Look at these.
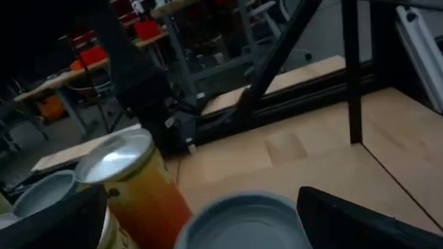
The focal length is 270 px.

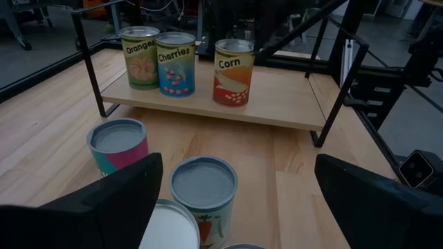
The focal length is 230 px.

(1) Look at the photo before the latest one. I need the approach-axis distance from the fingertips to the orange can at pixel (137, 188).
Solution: 3.1 in from the fingertips.
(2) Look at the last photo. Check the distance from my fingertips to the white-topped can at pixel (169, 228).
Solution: Something like 3.3 in.
